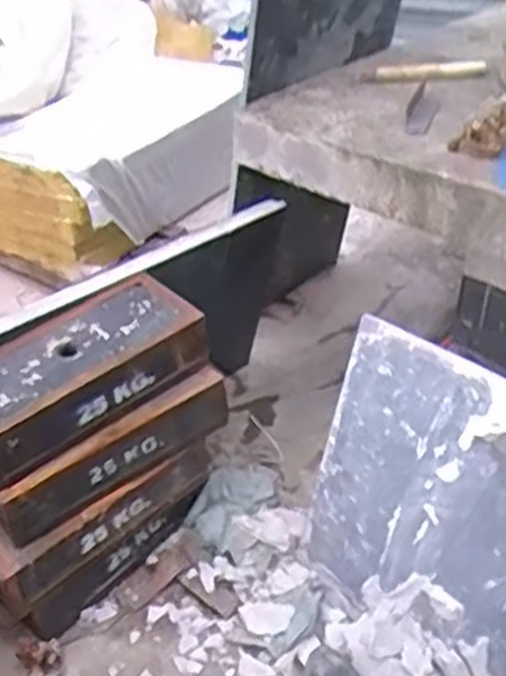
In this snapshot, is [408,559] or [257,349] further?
[257,349]

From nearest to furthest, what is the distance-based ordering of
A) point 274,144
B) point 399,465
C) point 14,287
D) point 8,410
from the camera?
point 8,410 < point 399,465 < point 274,144 < point 14,287

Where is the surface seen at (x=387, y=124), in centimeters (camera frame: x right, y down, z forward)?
(28.5, -45.0, 170.5)

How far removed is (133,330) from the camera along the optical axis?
151.4 cm

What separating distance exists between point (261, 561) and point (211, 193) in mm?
1475

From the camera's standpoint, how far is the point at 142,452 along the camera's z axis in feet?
5.057

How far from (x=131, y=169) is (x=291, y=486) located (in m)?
1.116

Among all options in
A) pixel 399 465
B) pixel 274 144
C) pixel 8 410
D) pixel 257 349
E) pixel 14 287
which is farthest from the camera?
pixel 14 287

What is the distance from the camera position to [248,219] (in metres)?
1.805

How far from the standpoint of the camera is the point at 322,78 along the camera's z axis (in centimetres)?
189.9

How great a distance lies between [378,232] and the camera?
2.702 meters

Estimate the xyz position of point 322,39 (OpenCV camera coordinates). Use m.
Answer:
(0.158, -0.679, 1.843)

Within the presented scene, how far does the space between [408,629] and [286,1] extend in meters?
1.294

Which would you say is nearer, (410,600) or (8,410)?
(8,410)

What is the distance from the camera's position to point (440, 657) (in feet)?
4.894

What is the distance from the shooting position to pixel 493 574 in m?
1.410

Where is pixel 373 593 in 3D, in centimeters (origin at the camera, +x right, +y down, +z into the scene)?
(24.2, 51.2, 158.3)

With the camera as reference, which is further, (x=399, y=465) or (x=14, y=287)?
(x=14, y=287)

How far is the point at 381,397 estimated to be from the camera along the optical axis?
1.509m

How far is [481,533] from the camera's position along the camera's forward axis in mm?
1406

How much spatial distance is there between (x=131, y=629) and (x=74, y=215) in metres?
1.308

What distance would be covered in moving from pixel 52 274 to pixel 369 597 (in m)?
1.592

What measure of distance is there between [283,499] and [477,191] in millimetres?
835
